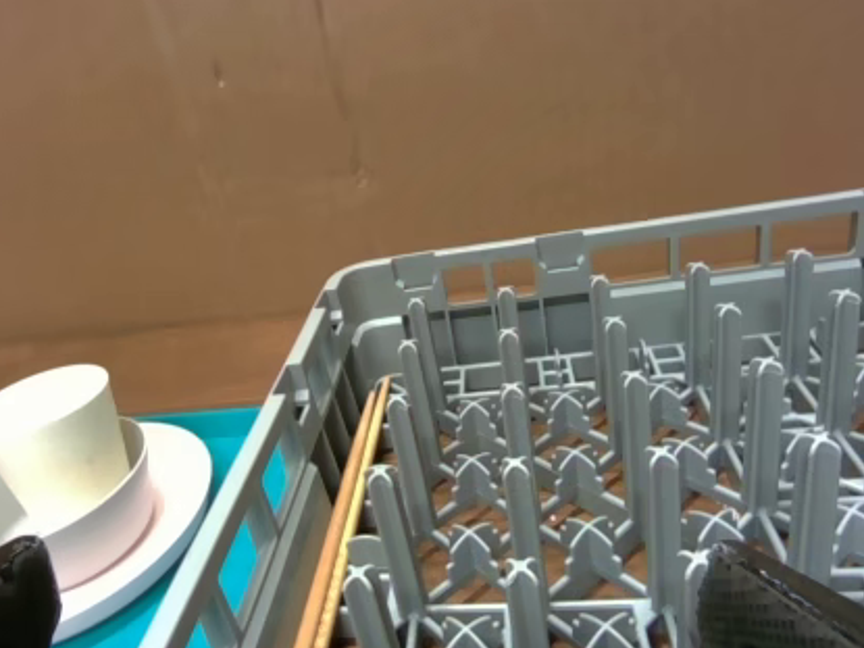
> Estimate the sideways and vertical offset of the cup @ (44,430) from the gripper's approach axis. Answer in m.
In gripper coordinates, pointing the fingers straight at the cup @ (44,430) calls for a shift of 0.175 meters left and 0.125 meters down.
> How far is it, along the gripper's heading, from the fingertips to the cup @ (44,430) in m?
0.226 meters in the pointing direction.
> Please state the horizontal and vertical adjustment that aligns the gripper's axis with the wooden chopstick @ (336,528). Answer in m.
Aligning the claw with the wooden chopstick @ (336,528) in the end effector's frame takes 0.021 meters left and 0.160 meters down.
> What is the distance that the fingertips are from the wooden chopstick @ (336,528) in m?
0.251 meters from the fingertips.
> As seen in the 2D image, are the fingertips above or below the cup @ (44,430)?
In the 2D image, the fingertips are below the cup @ (44,430).
